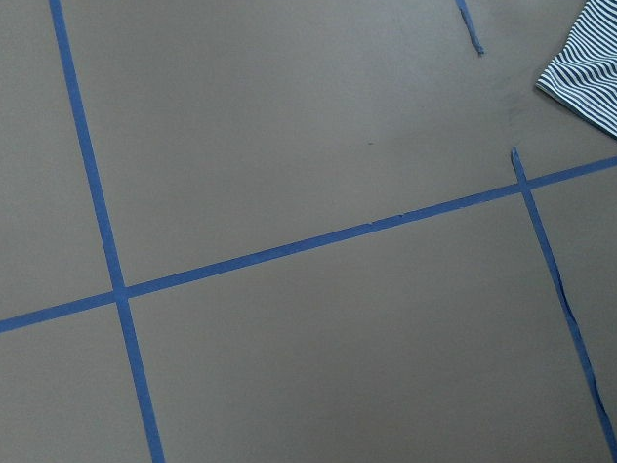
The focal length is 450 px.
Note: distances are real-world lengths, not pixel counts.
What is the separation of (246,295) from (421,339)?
168 mm

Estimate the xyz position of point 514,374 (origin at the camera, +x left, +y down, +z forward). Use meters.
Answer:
(-0.197, 0.136, 0.432)

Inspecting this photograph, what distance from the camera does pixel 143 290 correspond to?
40.2 cm

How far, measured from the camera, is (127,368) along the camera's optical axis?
390 mm

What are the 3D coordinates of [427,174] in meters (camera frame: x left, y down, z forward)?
(-0.118, -0.057, 0.452)

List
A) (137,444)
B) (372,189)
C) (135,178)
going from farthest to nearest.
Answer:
(372,189) → (135,178) → (137,444)

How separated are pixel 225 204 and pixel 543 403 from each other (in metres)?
0.356

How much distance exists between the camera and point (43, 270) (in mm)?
393

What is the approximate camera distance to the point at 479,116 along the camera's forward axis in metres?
0.470

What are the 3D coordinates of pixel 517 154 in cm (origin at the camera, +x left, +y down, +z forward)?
(-21.6, -7.9, 46.8)

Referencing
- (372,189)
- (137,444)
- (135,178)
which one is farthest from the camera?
(372,189)

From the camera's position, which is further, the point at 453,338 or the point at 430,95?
the point at 430,95

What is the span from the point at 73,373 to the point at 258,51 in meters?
0.341

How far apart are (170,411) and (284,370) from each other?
0.103 meters

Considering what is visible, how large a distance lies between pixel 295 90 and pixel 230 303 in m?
0.215

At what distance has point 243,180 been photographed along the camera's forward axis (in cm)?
42.8

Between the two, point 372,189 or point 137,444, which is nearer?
point 137,444

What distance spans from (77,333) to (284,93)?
28.9 centimetres

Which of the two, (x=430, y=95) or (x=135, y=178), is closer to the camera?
(x=135, y=178)

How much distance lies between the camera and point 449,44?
47.9cm

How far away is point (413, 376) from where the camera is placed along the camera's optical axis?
0.419m

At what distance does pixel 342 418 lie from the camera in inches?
15.96

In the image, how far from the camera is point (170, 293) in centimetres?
40.4
